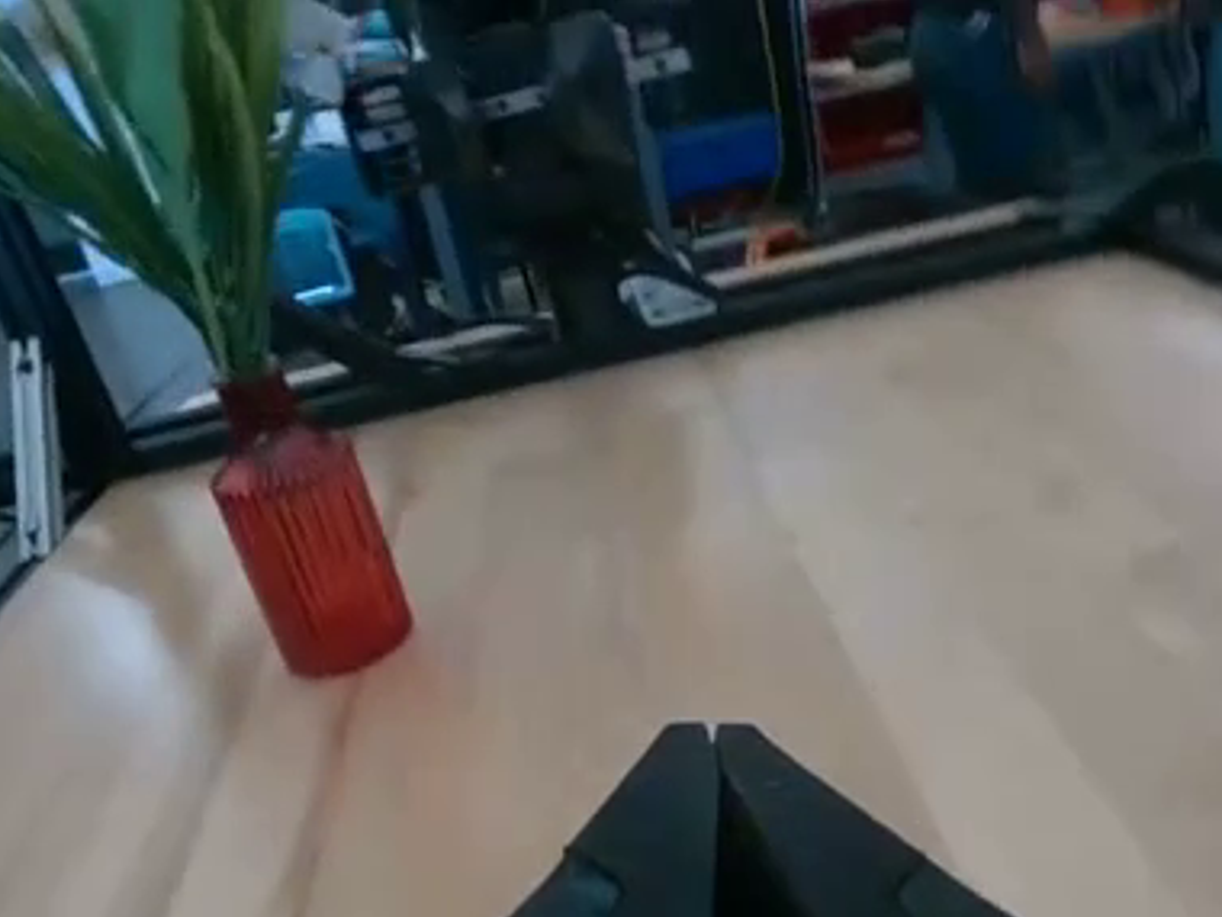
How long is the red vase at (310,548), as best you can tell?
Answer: 0.123m
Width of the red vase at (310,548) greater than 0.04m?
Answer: yes
